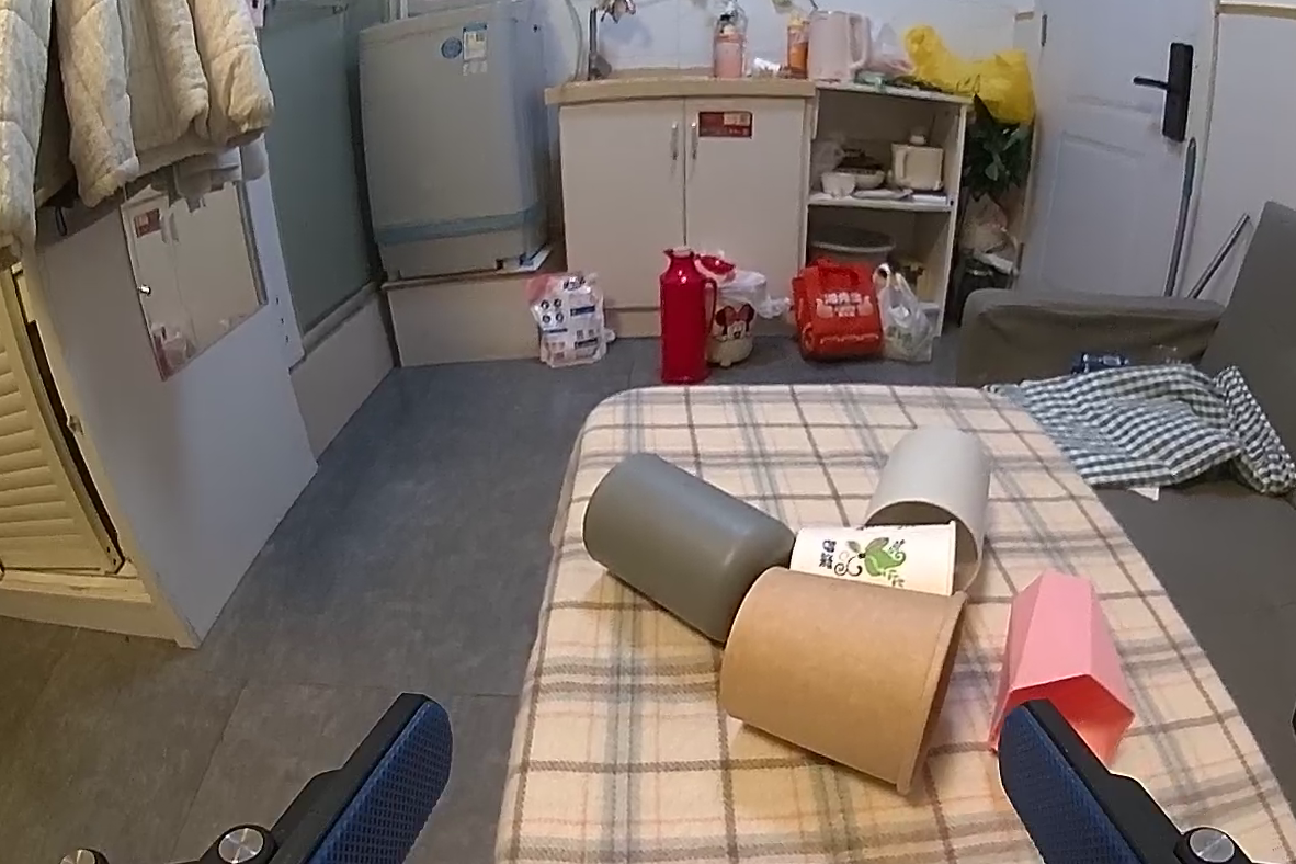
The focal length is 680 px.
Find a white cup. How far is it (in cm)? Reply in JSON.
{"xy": [875, 558], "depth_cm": 32.0}
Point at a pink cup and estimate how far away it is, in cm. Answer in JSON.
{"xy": [1060, 652], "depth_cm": 26.7}
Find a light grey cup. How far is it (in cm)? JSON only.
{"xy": [934, 486], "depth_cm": 36.1}
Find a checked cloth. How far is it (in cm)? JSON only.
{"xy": [1163, 419], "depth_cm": 88.7}
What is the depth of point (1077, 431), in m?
0.92
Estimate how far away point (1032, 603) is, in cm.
31.6
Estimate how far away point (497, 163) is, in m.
1.60
